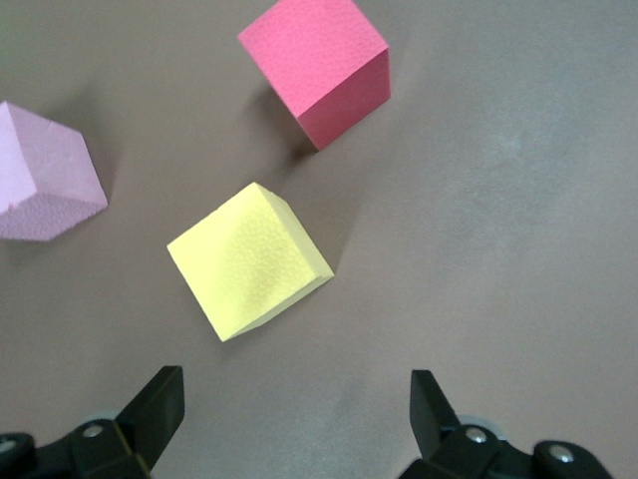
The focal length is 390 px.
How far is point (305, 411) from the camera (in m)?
0.253
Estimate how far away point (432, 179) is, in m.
0.248
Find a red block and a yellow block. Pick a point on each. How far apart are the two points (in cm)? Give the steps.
Red block: at (318, 65), depth: about 20.5 cm
Yellow block: at (249, 260), depth: about 19.6 cm
Gap in the image plane: about 11.0 cm
Depth gap = 20.5 - 19.6 = 0.9 cm
Distance = sqrt(gap in the image plane^2 + depth gap^2) = sqrt(11.0^2 + 0.9^2) = 11.0 cm
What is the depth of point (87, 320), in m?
0.285
